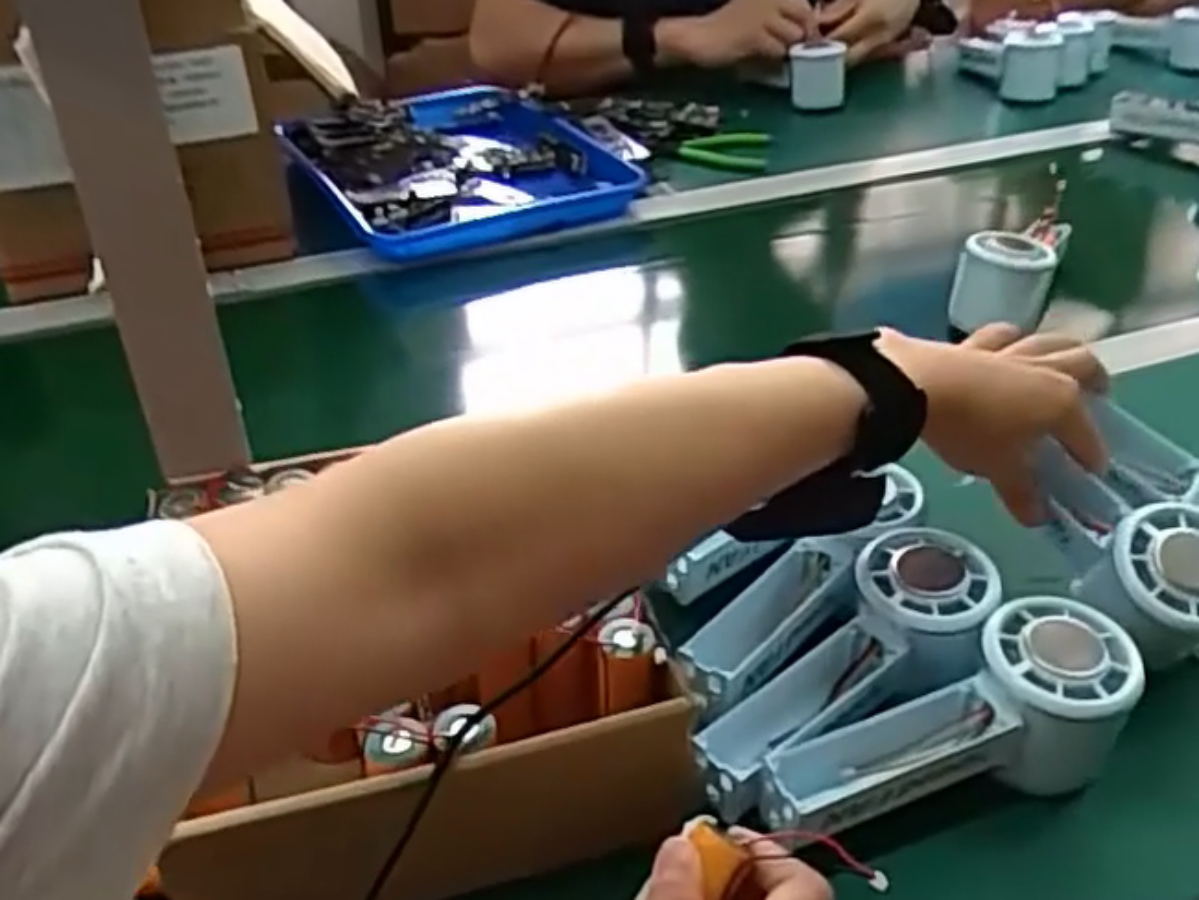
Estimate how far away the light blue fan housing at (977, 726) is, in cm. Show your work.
Opposite edges: (771, 828), (1105, 615)
True size ≈ 15.1 cm
Size in pixels = √((1105 - 771)² + (828 - 615)²) = 396 px
Focal length ≈ 1090 px
Depth = focal length × true size / size in pixels = 1090 × 15.1 / 396 = 41.6 cm
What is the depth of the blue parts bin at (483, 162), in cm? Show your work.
Opposite edges: (276, 128), (645, 184)
True size ≈ 32.7 cm
Size in pixels = √((645 - 276)² + (184 - 128)²) = 373 px
Depth = focal length × true size / size in pixels = 1090 × 32.7 / 373 = 95.6 cm
